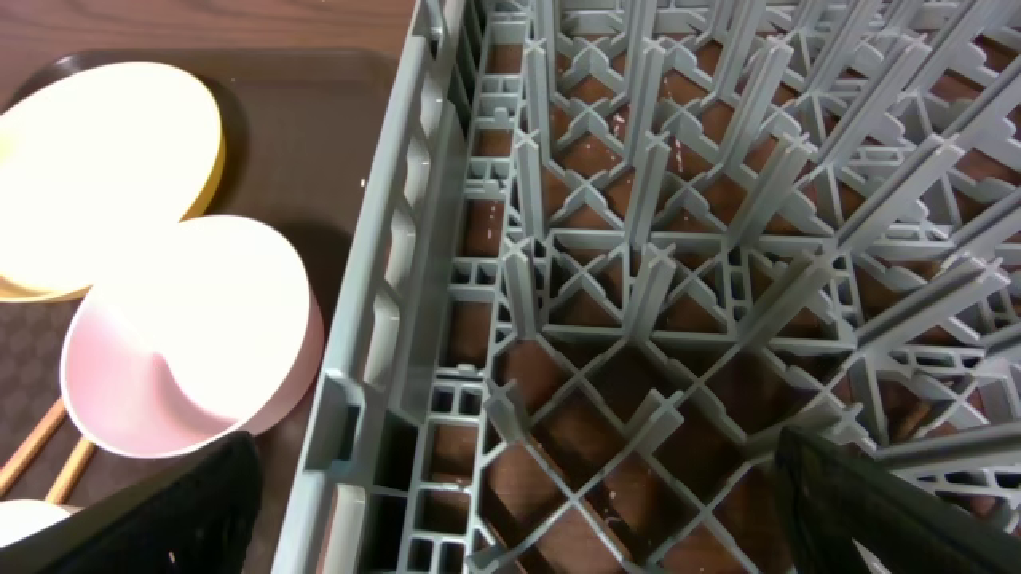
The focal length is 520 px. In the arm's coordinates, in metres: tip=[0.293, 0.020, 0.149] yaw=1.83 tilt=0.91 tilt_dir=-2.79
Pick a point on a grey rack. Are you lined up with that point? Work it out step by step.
Grey rack: at (670, 271)
Where the gripper would land if lowered vertically: (543, 518)
Error right in the picture ≈ 0.052 m
Error up in the picture ≈ 0.078 m
Picture right, in the arm's axes = (cos(yaw), sin(yaw)) = (cos(1.83), sin(1.83)) = (-0.256, 0.967)
Picture up, in the arm's axes = (-sin(yaw), cos(yaw)) = (-0.967, -0.256)
Move = error right · picture right + error up · picture up = 0.052 · (-0.256, 0.967) + 0.078 · (-0.967, -0.256) = (-0.089, 0.030) m
Goal = tip + move = (0.293, 0.020) + (-0.089, 0.030) = (0.204, 0.050) m
Length of the move = √((-0.089)² + 0.030²) = 0.094 m
Lined up (within 0.02 m)? 0.094 ≥ 0.02, so no
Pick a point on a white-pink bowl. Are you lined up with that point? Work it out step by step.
White-pink bowl: at (184, 342)
Where the gripper would land if lowered vertically: (543, 518)
Error right in the picture ≈ -0.194 m
Error up in the picture ≈ 0.085 m
Picture right, in the arm's axes = (cos(yaw), sin(yaw)) = (cos(1.83), sin(1.83)) = (-0.256, 0.967)
Picture up, in the arm's axes = (-sin(yaw), cos(yaw)) = (-0.967, -0.256)
Move = error right · picture right + error up · picture up = -0.194 · (-0.256, 0.967) + 0.085 · (-0.967, -0.256) = (-0.033, -0.209) m
Goal = tip + move = (0.293, 0.020) + (-0.033, -0.209) = (0.260, -0.189) m
Length of the move = √((-0.033)² + (-0.209)²) = 0.212 m
Lined up (within 0.02 m)? 0.212 ≥ 0.02, so no
